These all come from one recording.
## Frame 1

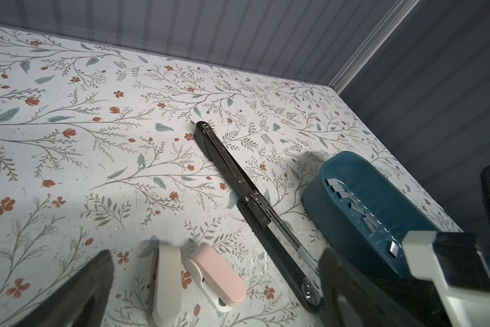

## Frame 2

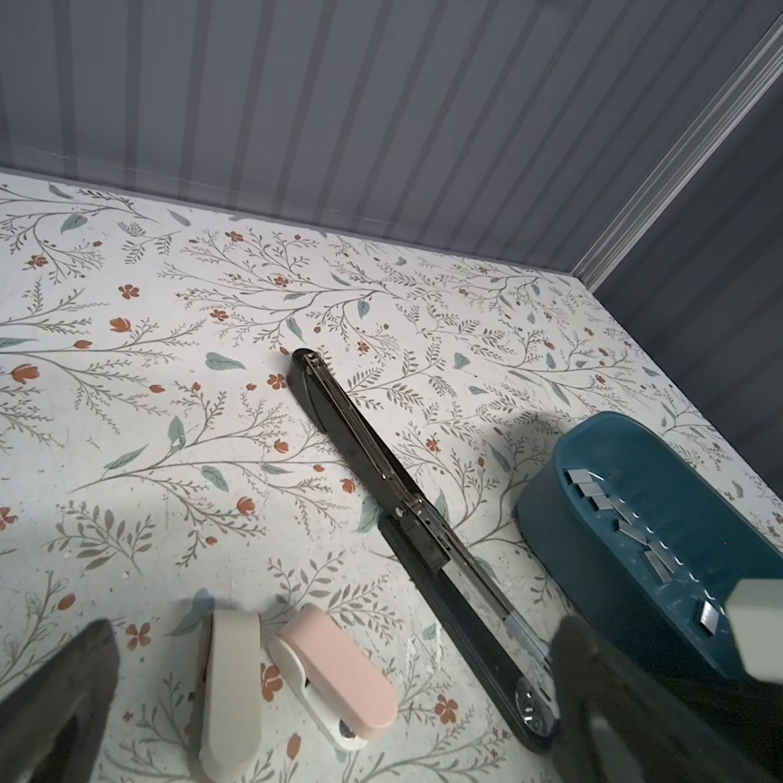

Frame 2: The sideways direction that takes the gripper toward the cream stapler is left.
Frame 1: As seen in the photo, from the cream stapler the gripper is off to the right.
